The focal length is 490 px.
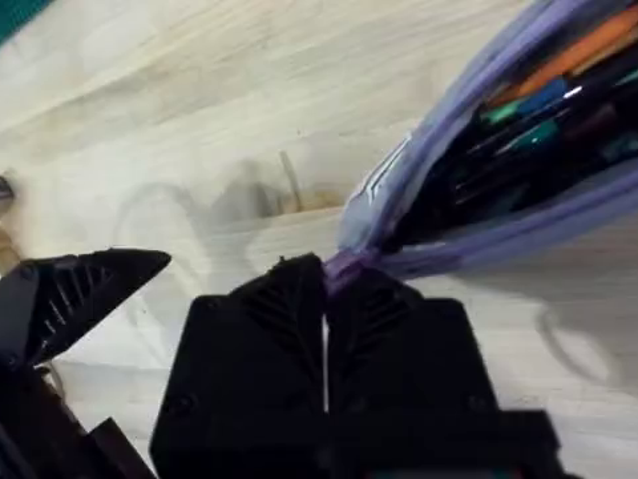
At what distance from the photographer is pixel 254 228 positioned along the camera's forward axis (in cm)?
38.2

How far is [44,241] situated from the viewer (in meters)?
0.547

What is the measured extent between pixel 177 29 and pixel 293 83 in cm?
11.1

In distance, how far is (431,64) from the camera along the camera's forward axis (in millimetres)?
280

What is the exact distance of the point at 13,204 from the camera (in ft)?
1.836

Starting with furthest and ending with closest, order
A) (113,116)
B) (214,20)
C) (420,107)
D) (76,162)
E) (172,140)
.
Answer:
(76,162) > (113,116) > (172,140) > (214,20) > (420,107)

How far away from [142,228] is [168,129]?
103mm

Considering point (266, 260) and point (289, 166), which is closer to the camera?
point (289, 166)

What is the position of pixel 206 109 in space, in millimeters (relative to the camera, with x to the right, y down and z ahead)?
(-87, -100, 375)

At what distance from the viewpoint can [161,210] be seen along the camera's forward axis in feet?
1.423

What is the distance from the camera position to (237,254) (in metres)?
0.400

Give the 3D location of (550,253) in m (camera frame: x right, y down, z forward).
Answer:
(0.132, 0.008, 0.275)

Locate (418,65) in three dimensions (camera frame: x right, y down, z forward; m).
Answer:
(0.058, -0.102, 0.284)

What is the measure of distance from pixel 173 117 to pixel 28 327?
0.209 m

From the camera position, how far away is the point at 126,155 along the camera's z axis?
0.436m

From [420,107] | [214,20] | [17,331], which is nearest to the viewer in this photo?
[17,331]

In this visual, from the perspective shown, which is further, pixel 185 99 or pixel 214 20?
pixel 185 99

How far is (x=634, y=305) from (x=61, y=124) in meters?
0.494

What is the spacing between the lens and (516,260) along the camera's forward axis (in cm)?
28.6

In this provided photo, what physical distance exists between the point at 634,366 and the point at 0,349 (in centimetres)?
33.7

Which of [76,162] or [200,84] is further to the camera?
[76,162]

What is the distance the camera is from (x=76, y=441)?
265 mm

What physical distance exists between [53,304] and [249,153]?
172 millimetres
